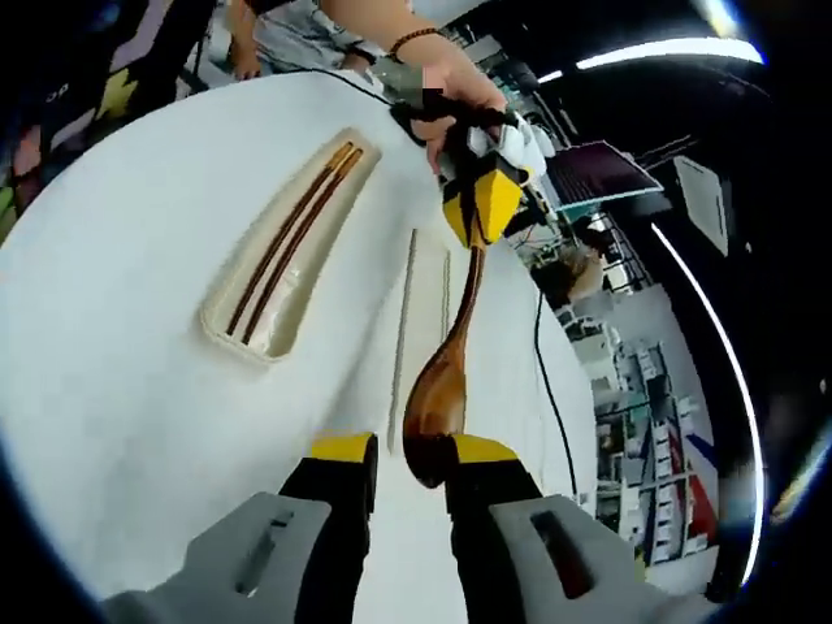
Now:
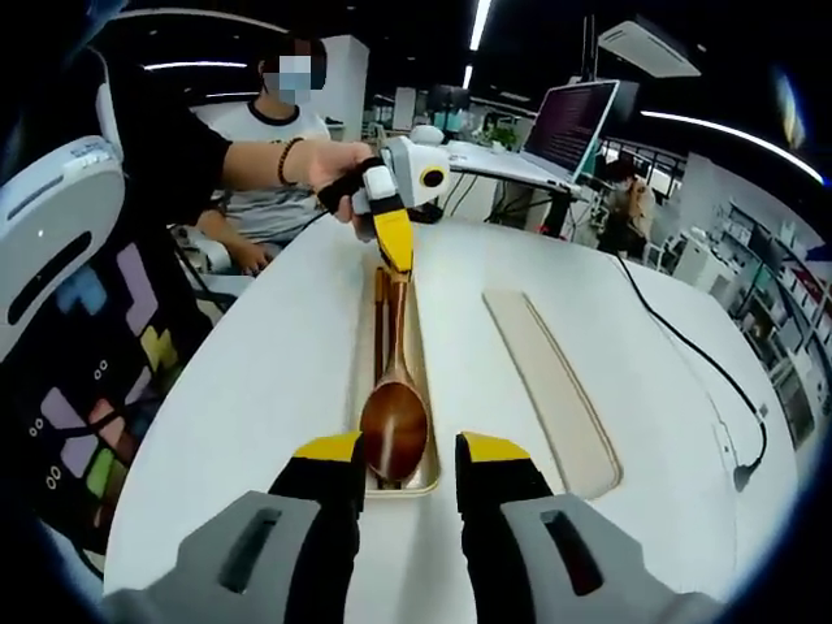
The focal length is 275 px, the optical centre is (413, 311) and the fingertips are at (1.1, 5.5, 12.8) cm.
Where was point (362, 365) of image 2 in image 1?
[270, 216]
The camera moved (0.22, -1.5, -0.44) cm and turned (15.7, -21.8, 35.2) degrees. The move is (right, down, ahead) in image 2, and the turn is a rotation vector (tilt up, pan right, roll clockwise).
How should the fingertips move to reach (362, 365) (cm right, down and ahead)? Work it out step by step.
Same point in image 1: (270, 216)
Lens distortion: too large to triangulate
Depth by eye ≈ 20.4 cm
Right of the camera ≈ -3.9 cm
Down from the camera ≈ 4.2 cm
From the fingertips = (right, down, depth) − fingertips = (-3.9, 4.2, 20.4) − (1.1, 5.5, 12.8) = (-5.0, -1.3, 7.6) cm
Between the fingers? no
